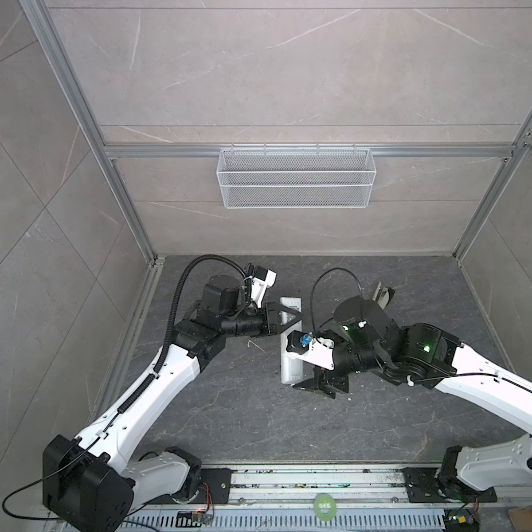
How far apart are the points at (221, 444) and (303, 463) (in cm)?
21.0
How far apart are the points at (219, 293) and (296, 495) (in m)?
0.53
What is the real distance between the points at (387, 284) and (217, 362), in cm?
62.9
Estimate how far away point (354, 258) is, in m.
1.22
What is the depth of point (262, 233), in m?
1.20
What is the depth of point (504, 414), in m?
0.44
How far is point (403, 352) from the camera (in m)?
0.46
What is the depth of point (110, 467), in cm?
39.7
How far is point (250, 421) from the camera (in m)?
0.85
